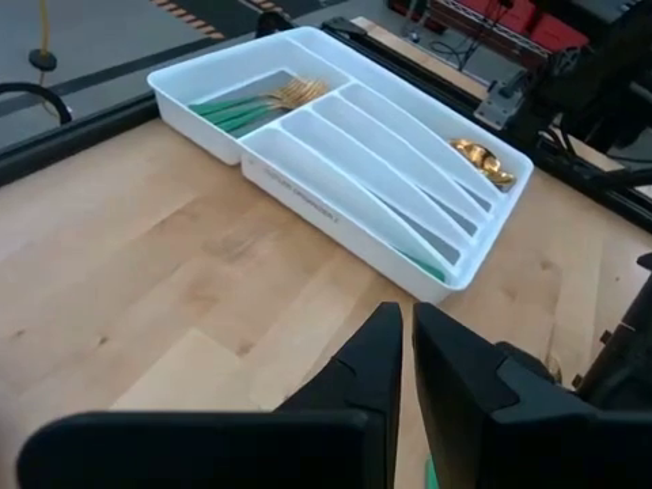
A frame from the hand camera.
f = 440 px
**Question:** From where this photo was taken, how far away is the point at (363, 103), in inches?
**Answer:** 23.7

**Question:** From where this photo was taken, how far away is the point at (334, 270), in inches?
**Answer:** 16.9

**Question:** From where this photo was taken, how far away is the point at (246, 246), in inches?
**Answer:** 16.6

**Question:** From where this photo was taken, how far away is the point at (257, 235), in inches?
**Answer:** 17.1

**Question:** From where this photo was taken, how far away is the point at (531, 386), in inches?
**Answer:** 2.4

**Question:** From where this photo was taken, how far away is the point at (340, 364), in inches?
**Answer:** 2.8

